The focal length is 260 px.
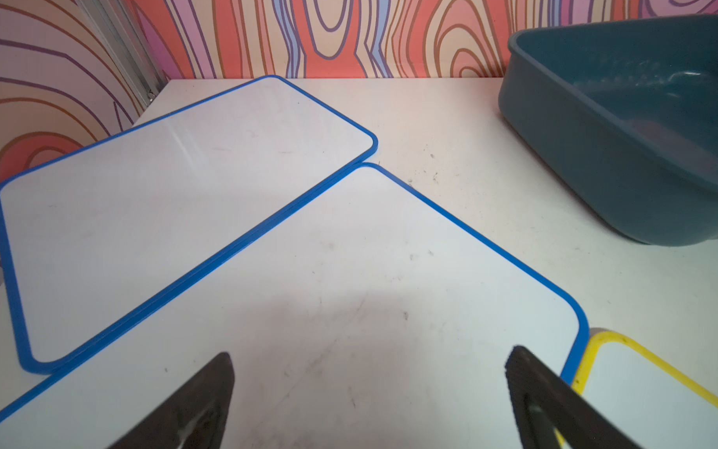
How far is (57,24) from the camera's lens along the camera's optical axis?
0.263 meters

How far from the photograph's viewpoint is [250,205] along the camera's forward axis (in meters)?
0.222

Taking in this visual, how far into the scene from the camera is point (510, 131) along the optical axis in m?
0.293

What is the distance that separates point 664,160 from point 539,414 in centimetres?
18.9

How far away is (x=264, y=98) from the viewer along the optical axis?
330 mm

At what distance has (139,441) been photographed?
6.3 cm

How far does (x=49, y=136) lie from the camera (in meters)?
0.250

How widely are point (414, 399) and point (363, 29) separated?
41.3cm

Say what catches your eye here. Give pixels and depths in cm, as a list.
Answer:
- yellow board [642, 388]: 14.9 cm
- corner board [166, 199]: 22.6 cm

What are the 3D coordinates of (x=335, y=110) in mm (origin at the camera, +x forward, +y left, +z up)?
(313, 28, 128)

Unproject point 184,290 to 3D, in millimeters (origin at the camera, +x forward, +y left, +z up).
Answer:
(179, 119, -42)

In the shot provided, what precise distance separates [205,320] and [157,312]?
0.106 ft

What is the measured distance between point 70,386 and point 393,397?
17.9cm

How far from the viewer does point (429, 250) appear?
200mm

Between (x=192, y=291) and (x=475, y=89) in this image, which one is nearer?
(x=192, y=291)

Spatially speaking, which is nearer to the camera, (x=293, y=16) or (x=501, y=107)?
(x=501, y=107)

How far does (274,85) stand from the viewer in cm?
35.2
